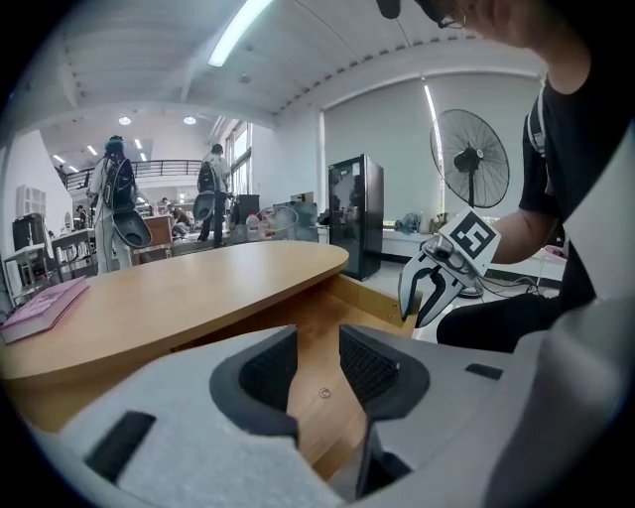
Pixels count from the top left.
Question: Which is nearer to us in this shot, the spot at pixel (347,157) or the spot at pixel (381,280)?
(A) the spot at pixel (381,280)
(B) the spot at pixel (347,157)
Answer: (A) the spot at pixel (381,280)

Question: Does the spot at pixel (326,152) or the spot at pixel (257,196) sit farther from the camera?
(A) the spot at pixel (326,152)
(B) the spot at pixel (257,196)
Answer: (B) the spot at pixel (257,196)

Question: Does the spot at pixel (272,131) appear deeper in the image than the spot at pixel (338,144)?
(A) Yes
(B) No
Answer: (A) Yes

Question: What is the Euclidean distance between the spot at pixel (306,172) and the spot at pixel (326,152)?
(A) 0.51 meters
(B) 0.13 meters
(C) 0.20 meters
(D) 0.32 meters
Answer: (A) 0.51 meters

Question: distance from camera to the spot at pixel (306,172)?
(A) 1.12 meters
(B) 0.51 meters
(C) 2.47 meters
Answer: (C) 2.47 meters

